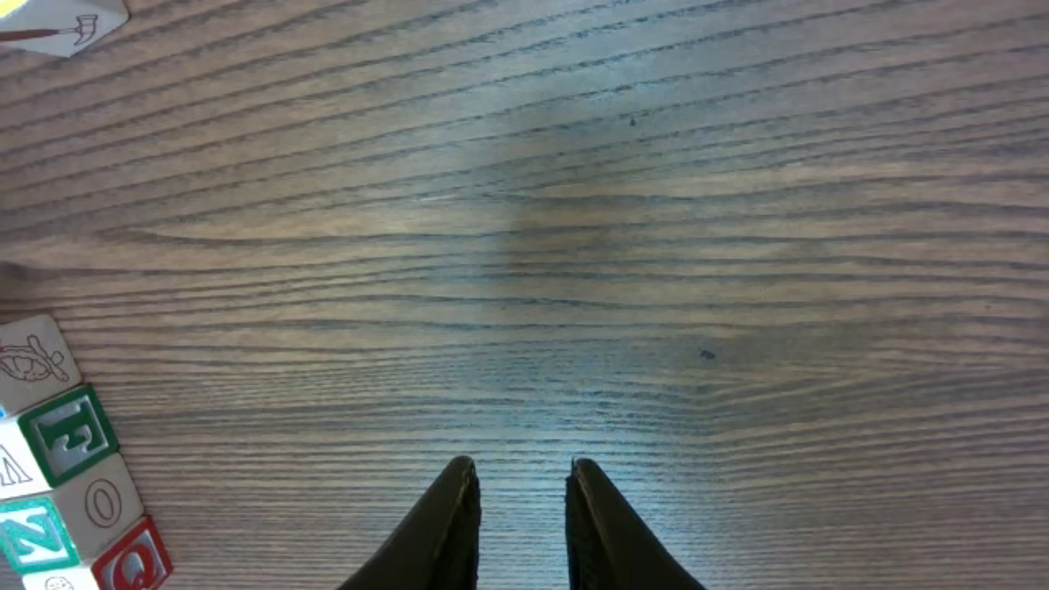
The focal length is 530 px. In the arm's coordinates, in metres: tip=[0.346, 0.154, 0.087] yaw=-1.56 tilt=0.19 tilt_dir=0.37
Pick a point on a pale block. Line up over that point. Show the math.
Pale block: at (38, 367)
Where the gripper would land: (539, 325)
Gap right in the picture: about -0.187 m
Gap up in the picture: about -0.020 m
Picture right, in the arm's axes = (cos(yaw), sin(yaw)) = (cos(-1.56), sin(-1.56)) = (0.011, -1.000)
Picture up, in the arm's axes = (-sin(yaw), cos(yaw)) = (1.000, 0.011)
Move = gap right * picture right + gap up * picture up = -0.187 * (0.011, -1.000) + (-0.020) * (1.000, 0.011) = (-0.022, 0.187) m
Goal = tip + move = (0.346, 0.154) + (-0.022, 0.187) = (0.324, 0.341) m
Length of the move = sqrt((-0.022)^2 + 0.187^2) = 0.188 m
Already lined up (within 0.02 m)? 0.188 >= 0.02, so no
